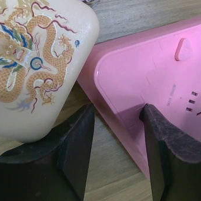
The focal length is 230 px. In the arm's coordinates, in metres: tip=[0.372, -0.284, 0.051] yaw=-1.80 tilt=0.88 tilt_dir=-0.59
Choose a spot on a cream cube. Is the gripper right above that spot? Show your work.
Cream cube: at (2, 45)
Spot straight below the gripper: (118, 108)
Offset right in the image: about -0.061 m
Offset up in the image: about 0.035 m
Image right, in the arm's axes = (cos(yaw), sin(yaw)) = (cos(-1.80), sin(-1.80)) = (-0.227, -0.974)
Image up, in the arm's axes = (-sin(yaw), cos(yaw)) = (0.974, -0.227)
Move = offset right * image right + offset up * image up = -0.061 * (-0.227, -0.974) + 0.035 * (0.974, -0.227) = (0.048, 0.051) m
Target = tip + move = (0.372, -0.284) + (0.048, 0.051) = (0.420, -0.233) m
Distance to move = sqrt(0.048^2 + 0.051^2) = 0.070 m
Lined up (within 0.02 m)? 0.070 >= 0.02, so no
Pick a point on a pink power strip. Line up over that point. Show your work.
Pink power strip: at (172, 74)
Spot straight below the gripper: (118, 108)
Offset right in the image: about 0.037 m
Offset up in the image: about 0.021 m
Image right, in the arm's axes = (cos(yaw), sin(yaw)) = (cos(-1.80), sin(-1.80)) = (-0.227, -0.974)
Image up, in the arm's axes = (-sin(yaw), cos(yaw)) = (0.974, -0.227)
Move = offset right * image right + offset up * image up = 0.037 * (-0.227, -0.974) + 0.021 * (0.974, -0.227) = (0.012, -0.041) m
Target = tip + move = (0.372, -0.284) + (0.012, -0.041) = (0.384, -0.325) m
Distance to move = sqrt(0.012^2 + (-0.041)^2) = 0.043 m
Lined up already (within 0.02 m)? 0.043 >= 0.02, so no
